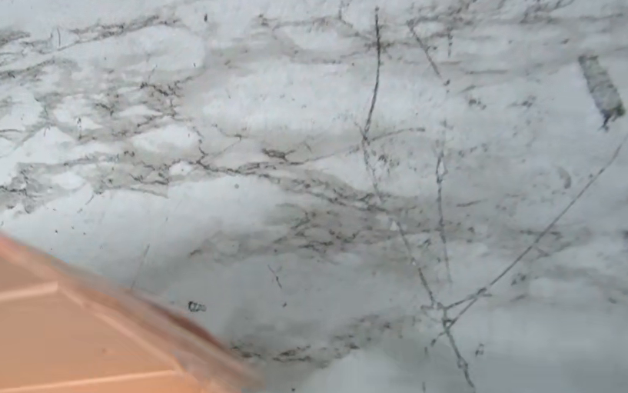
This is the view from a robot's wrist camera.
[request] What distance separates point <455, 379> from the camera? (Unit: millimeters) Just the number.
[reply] 211
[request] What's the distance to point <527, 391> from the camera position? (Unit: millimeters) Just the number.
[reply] 208
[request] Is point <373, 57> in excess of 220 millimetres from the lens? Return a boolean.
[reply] True
